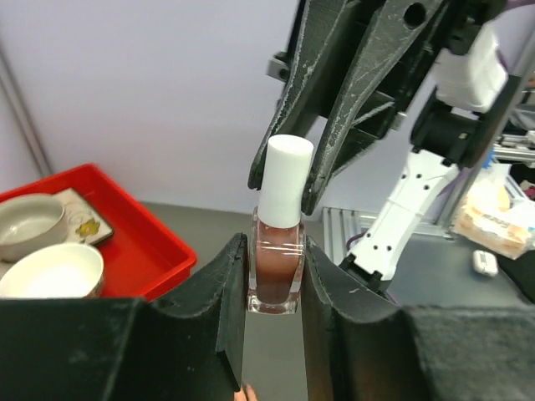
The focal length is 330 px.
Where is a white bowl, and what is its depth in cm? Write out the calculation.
Position in the image: (62, 271)
Edges: (8, 270), (103, 270)
Size in pixels = 103 − 8 = 95 px
True size ≈ 15.2 cm
Depth = focal length × true size ÷ size in pixels = 330 × 15.2 ÷ 95 = 52.8 cm
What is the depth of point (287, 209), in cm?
11.6
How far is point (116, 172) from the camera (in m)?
0.837
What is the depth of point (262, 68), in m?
0.640
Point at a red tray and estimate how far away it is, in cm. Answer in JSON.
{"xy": [147, 261], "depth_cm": 66.7}
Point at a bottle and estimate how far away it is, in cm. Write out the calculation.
Position in the image: (277, 241)
Edges: (253, 222), (303, 226)
Size in pixels = √((303 − 253)² + (226 − 222)²) = 50 px
True size ≈ 1.9 cm
Depth = focal length × true size ÷ size in pixels = 330 × 1.9 ÷ 50 = 12.5 cm
